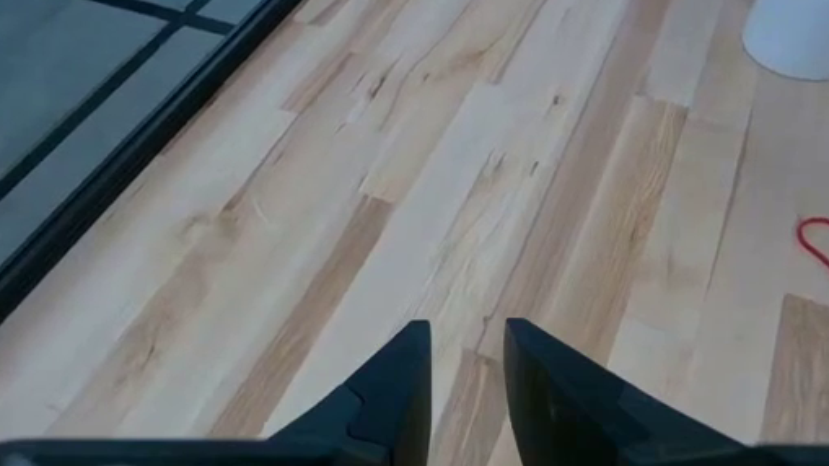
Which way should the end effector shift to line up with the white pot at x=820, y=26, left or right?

right

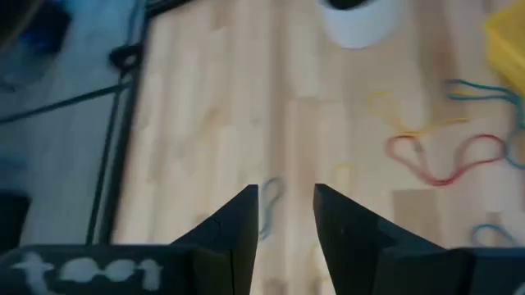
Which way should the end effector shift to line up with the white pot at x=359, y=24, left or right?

right

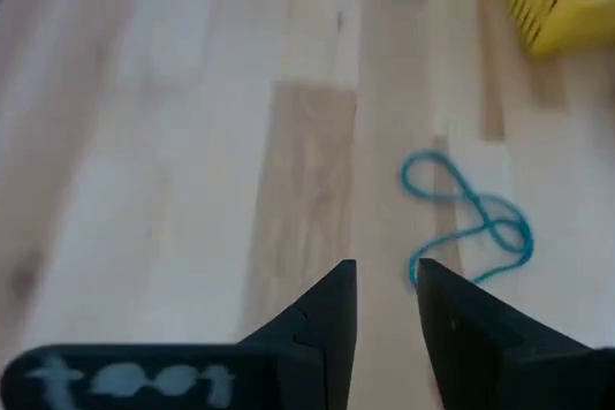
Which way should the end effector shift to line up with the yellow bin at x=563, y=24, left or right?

right

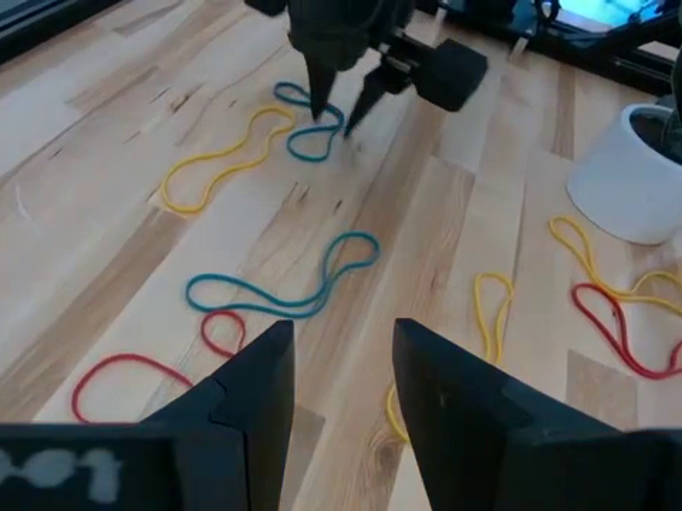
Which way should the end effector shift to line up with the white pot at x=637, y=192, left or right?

right

